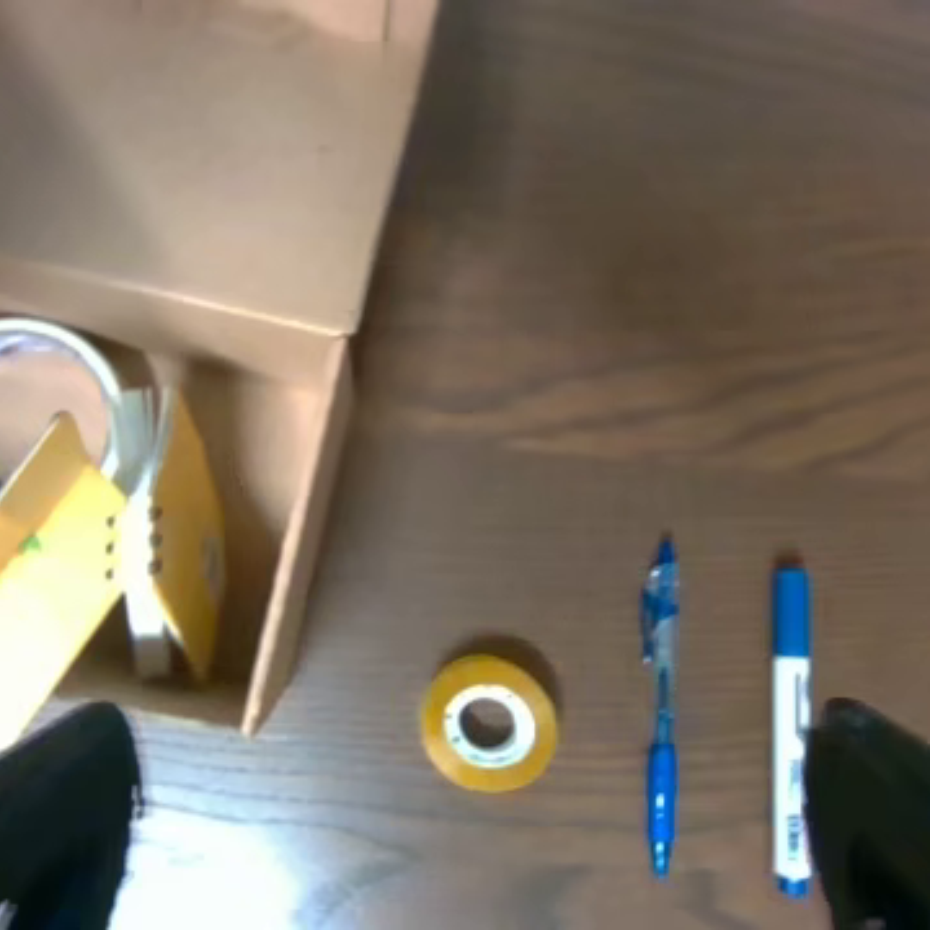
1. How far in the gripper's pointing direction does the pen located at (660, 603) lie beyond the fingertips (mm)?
241mm
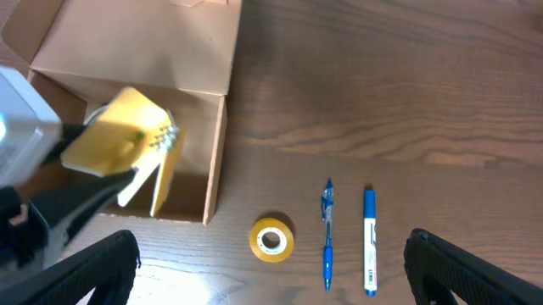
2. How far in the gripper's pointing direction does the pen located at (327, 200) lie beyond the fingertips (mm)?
245mm
